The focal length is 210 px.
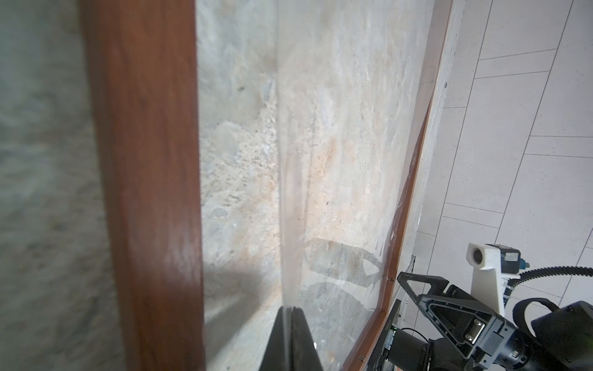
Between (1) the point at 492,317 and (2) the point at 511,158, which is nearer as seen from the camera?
(1) the point at 492,317

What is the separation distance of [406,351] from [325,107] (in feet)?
1.58

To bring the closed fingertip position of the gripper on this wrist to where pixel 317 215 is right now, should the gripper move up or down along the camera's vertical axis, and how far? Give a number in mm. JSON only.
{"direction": "up", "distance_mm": 40}

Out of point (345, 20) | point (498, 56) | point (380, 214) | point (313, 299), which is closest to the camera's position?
point (345, 20)

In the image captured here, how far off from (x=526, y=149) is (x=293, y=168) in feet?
2.25

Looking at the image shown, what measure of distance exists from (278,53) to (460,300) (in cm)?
36.8

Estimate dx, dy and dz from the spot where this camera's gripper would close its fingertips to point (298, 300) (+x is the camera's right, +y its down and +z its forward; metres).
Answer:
(0.008, 0.009, 0.033)

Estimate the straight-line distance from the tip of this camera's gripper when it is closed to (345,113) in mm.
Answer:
112

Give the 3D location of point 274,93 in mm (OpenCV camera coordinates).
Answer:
(-5, -37, 81)

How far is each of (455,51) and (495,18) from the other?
0.08 meters

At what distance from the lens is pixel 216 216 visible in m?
0.07

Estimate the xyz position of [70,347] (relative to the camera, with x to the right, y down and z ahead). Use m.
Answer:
(-0.050, 0.032, 0.047)

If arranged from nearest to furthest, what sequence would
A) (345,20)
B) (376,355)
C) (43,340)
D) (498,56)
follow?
(43,340), (345,20), (376,355), (498,56)

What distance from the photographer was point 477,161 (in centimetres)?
54.5

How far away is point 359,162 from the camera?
6.42 inches

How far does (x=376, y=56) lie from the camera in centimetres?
14.9

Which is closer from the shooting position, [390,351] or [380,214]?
[380,214]

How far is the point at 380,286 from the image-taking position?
32.1 cm

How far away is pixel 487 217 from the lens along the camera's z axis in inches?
21.63

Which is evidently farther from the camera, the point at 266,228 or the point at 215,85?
the point at 266,228

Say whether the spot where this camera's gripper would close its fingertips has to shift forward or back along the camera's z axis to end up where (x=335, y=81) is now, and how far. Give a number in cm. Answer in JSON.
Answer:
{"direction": "forward", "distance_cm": 1.9}

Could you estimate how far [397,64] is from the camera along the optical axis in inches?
7.30

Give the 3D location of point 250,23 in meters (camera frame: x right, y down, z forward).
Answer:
(-0.012, -0.052, 0.067)

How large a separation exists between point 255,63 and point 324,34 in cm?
4.9

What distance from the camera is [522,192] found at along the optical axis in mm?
501

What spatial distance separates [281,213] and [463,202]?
0.69 meters

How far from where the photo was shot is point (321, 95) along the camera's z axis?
106mm
